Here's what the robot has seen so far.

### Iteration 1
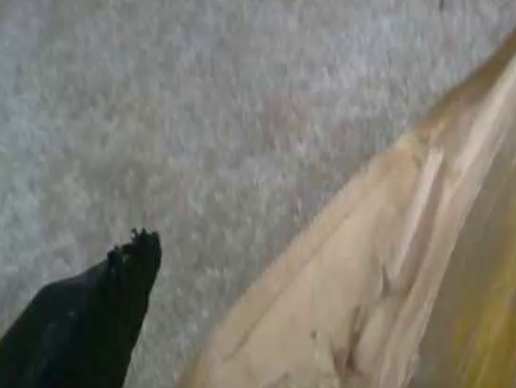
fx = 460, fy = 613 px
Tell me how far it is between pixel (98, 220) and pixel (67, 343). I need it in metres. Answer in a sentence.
Between pixel (98, 220) and pixel (67, 343), the distance is 0.127 m.


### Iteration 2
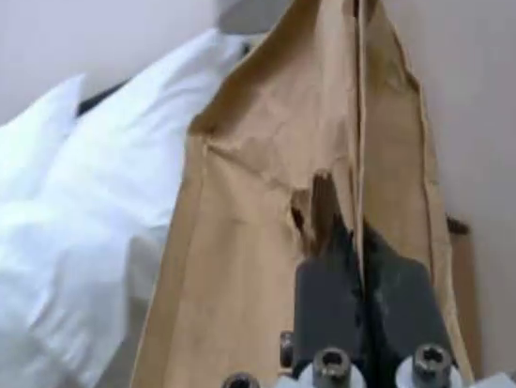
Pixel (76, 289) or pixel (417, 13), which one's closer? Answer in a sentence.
In the depth comparison of pixel (417, 13) and pixel (76, 289), the closer one is pixel (76, 289).

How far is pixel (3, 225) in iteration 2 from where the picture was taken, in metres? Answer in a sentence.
From where the picture was taken, pixel (3, 225) in iteration 2 is about 0.782 m away.

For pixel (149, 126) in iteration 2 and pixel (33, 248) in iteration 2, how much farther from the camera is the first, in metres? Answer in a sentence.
Along the optical axis, pixel (149, 126) in iteration 2 lies beyond pixel (33, 248) in iteration 2 by 0.365 m.

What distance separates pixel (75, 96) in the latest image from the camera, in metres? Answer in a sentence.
Seen from the camera, pixel (75, 96) in the latest image lies at a depth of 1.601 m.

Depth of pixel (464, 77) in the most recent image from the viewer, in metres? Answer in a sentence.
The picture puts pixel (464, 77) in the most recent image at a depth of 0.914 m.

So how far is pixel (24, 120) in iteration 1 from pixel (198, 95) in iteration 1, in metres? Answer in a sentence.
The distance of pixel (24, 120) in iteration 1 from pixel (198, 95) in iteration 1 is about 0.088 m.

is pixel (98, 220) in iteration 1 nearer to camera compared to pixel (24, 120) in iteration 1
yes

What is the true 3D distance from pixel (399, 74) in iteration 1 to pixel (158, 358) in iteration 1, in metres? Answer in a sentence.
The 3D distance between pixel (399, 74) in iteration 1 and pixel (158, 358) in iteration 1 comes to 0.133 m.

